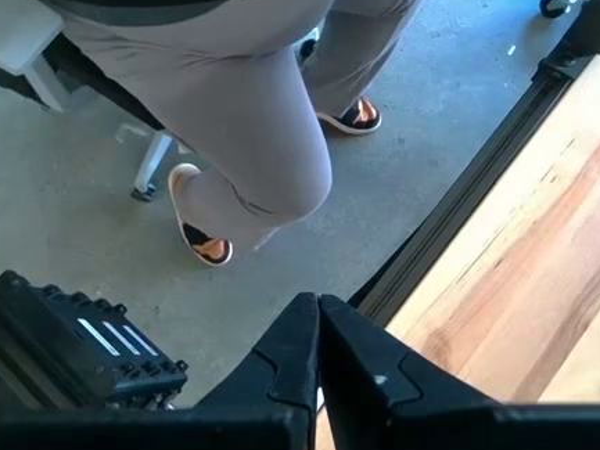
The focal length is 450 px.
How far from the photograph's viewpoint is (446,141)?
1222mm

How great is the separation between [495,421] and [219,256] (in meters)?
1.11

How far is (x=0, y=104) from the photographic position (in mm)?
1346

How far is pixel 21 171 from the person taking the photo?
126.9cm

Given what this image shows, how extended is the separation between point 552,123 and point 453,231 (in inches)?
4.22

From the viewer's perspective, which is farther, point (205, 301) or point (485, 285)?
point (205, 301)

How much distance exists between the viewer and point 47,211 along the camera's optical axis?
1.23 m

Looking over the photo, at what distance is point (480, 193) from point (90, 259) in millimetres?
1114

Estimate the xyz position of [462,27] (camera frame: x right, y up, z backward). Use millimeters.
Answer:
(465, 571, -1317)

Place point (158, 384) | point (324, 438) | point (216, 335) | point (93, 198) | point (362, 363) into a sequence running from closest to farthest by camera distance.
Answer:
point (362, 363)
point (324, 438)
point (158, 384)
point (216, 335)
point (93, 198)

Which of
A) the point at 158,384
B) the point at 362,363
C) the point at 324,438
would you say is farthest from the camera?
the point at 158,384

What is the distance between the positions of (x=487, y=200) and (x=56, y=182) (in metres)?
1.26

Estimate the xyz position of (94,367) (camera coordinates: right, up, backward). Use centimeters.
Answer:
(-13.0, -9.0, -27.6)

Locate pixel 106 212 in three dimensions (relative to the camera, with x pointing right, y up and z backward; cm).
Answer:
(-53.6, 3.4, -121.3)

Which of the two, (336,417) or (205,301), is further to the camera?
(205,301)

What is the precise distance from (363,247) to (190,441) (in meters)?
1.13

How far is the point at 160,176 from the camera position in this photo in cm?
123.0

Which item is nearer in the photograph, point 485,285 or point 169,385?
point 485,285

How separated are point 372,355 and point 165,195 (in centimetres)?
121.2

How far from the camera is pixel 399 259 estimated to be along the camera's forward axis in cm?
29.5

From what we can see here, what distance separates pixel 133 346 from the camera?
0.33 m

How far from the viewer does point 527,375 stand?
0.27 metres

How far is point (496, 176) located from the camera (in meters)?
0.31
